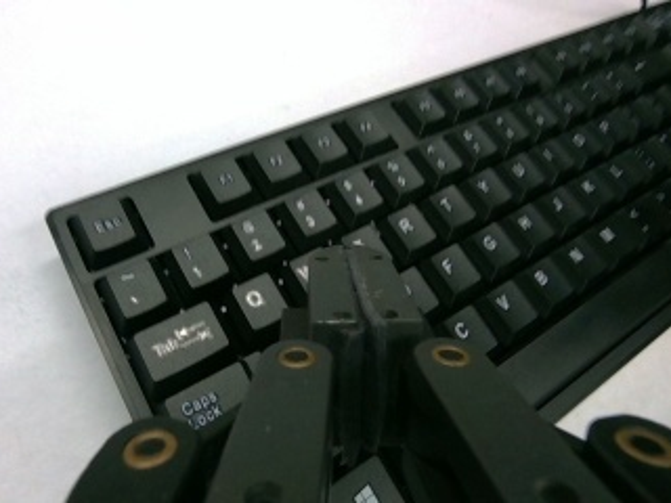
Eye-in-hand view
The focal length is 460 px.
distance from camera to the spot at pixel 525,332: 15.1 centimetres
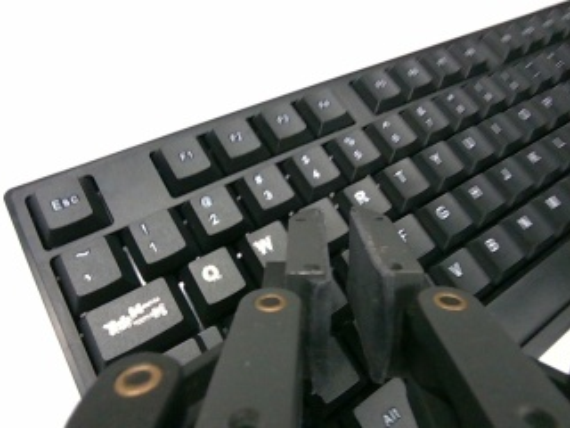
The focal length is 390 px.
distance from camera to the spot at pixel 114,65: 17.4 centimetres
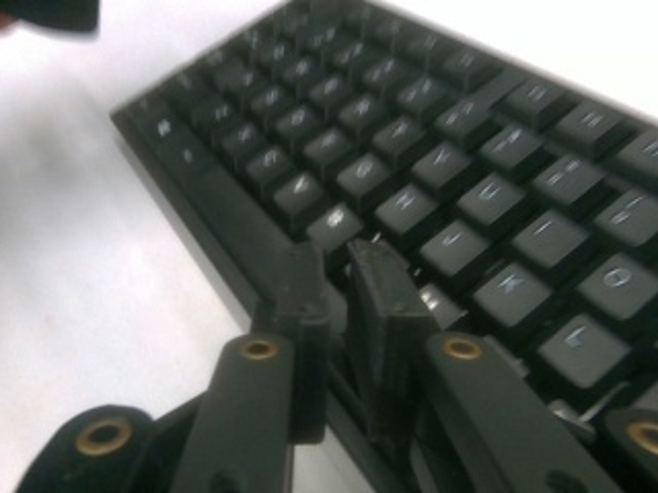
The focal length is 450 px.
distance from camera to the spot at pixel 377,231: 13.5 centimetres
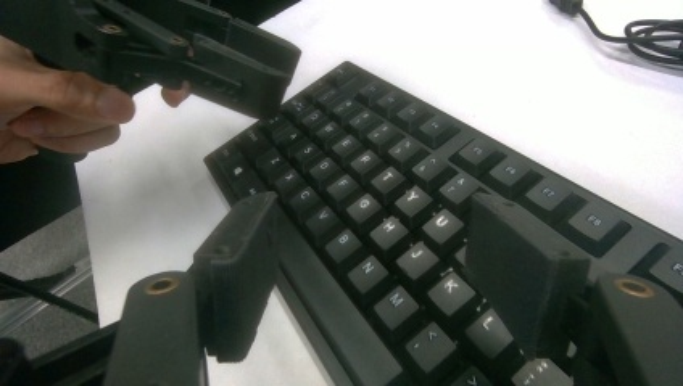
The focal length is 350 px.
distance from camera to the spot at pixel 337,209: 17.8 centimetres
